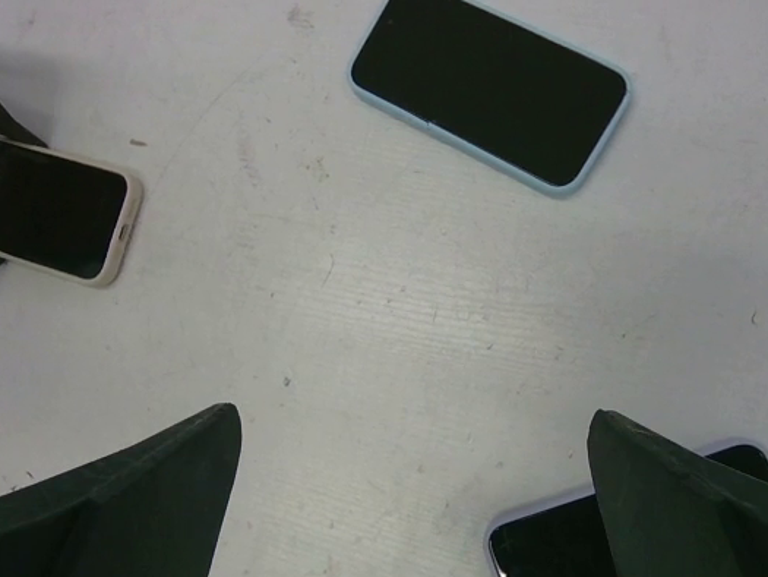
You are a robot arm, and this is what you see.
* **tool tip to the light blue phone case @ (443,135):** 22 cm
